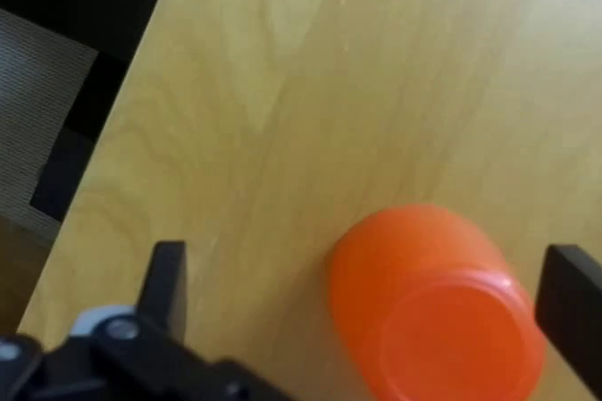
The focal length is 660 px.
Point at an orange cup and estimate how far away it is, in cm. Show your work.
Position in the image: (430, 303)
Edge pixels: (356, 363), (510, 272)
Span in the image = √((510 - 356)² + (363 - 272)²) = 179 px
Real span ≈ 5.6 cm
Distance = focal length × real span / span in the image = 660 × 5.6 / 179 = 20.6 cm
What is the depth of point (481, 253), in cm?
22.7
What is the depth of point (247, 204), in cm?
29.4
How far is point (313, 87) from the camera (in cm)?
28.5
